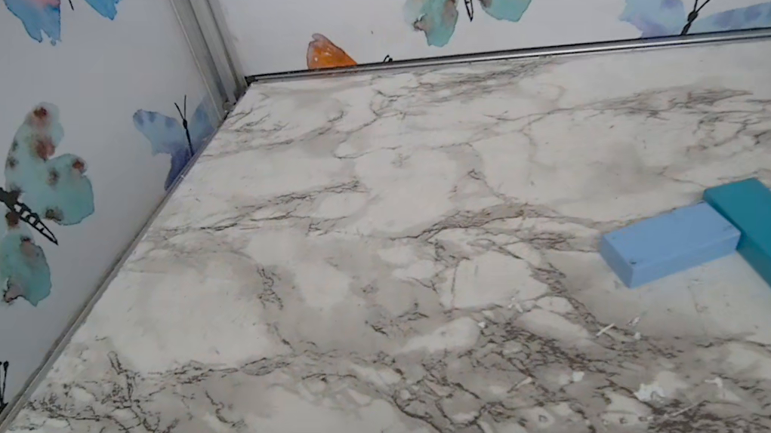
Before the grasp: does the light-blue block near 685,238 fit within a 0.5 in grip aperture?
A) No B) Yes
A
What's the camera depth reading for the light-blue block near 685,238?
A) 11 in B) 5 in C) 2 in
A
